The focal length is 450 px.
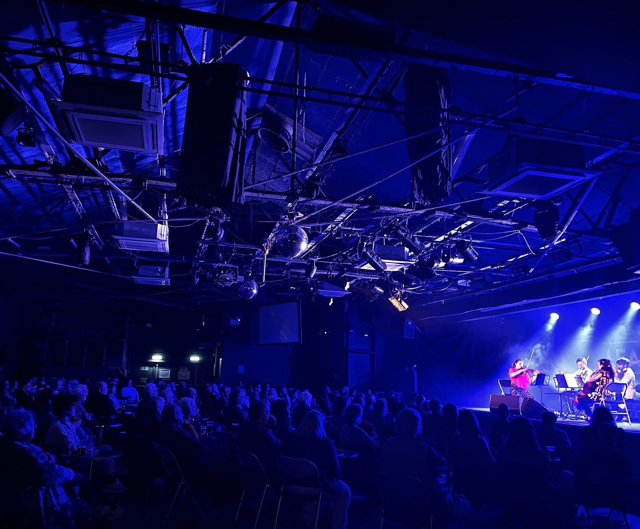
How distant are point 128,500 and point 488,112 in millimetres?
7145

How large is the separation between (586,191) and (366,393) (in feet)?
31.5

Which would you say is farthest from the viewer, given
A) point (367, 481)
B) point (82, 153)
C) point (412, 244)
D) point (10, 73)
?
point (412, 244)

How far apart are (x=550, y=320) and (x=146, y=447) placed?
14835mm

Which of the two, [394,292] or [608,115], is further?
[394,292]

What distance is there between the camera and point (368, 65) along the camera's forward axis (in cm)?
581

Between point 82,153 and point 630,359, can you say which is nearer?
point 82,153

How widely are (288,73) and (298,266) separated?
20.9 ft

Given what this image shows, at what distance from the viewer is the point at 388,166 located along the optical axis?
8.61 meters

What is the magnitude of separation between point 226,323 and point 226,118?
14216 millimetres

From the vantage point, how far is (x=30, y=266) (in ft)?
45.7

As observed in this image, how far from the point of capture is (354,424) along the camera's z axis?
230 inches

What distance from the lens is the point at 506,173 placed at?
4.80 m

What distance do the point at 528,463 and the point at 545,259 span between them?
22.7ft

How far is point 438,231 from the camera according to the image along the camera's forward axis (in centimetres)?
1009

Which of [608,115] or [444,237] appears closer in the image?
[608,115]

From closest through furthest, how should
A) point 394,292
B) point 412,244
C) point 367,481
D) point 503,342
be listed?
point 367,481
point 412,244
point 394,292
point 503,342

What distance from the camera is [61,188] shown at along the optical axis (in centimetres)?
830

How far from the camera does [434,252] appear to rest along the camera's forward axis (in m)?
8.86

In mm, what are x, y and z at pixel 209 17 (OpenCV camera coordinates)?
(-759, -1699, 3096)

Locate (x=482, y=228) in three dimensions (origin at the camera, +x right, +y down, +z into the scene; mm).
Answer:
(3518, -768, 9727)

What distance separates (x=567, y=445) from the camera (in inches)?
228

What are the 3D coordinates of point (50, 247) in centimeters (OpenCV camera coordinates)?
(-734, -47, 1228)
